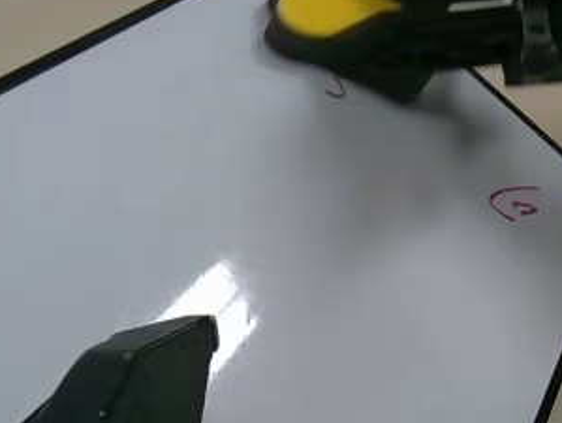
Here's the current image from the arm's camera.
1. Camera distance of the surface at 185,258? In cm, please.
21.0 cm
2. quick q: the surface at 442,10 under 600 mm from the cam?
Yes
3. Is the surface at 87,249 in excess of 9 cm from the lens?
Yes
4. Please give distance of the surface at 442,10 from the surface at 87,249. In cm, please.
15.2 cm
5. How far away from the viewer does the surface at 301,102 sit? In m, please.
0.270 m
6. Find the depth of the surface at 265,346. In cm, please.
20.6 cm
